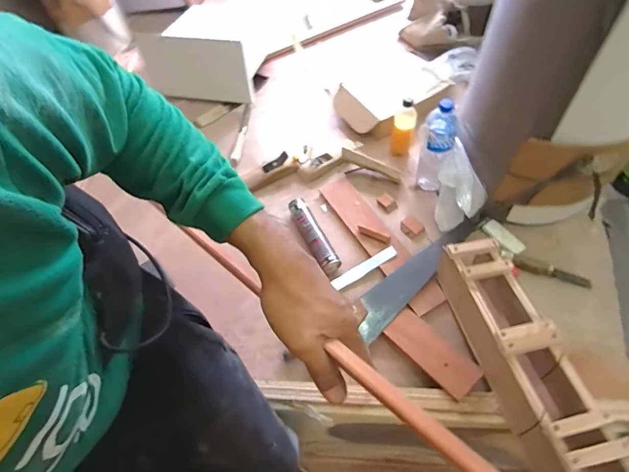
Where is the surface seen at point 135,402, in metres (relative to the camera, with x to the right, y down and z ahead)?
(-0.234, 0.217, 0.522)

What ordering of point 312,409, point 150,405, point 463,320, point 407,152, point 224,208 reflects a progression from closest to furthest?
point 224,208, point 150,405, point 312,409, point 463,320, point 407,152

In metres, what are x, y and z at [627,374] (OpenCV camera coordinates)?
(0.602, 0.266, 0.770)

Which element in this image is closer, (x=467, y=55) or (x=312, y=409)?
(x=312, y=409)

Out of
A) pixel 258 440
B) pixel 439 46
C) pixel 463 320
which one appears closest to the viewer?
pixel 258 440

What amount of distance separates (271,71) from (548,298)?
3.548 ft

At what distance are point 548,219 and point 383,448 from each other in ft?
2.349

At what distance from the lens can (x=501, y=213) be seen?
976mm

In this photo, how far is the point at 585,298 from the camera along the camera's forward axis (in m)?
0.894

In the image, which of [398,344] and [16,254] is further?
[398,344]

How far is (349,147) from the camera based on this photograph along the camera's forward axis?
114.0cm

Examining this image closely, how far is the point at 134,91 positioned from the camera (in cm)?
34.0

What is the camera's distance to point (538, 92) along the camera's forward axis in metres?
0.746

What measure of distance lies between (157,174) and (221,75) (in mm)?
998

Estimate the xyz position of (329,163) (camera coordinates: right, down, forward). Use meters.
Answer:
(0.042, -0.204, 1.123)

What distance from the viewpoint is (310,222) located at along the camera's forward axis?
3.226 ft

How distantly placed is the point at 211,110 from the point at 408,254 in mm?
781

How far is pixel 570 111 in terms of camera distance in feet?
2.293

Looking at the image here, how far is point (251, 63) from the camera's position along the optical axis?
4.314 ft

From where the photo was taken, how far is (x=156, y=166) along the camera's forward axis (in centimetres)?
34.4

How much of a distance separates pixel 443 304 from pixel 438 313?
2.4 cm

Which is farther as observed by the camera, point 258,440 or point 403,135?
point 403,135

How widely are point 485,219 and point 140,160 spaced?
86.9 cm
